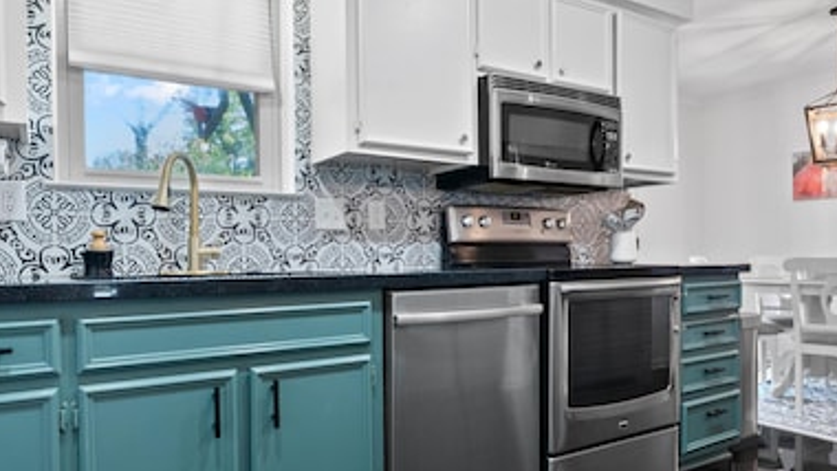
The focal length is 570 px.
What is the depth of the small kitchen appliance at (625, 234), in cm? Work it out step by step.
Edges: (629, 197), (617, 264)
Actual size ≈ 37.6 cm
Apparent size = √((629 - 617)² + (264 - 197)²) = 68 px
Depth = focal length · actual size / apparent size = 570 · 37.6 / 68 = 315.2 cm
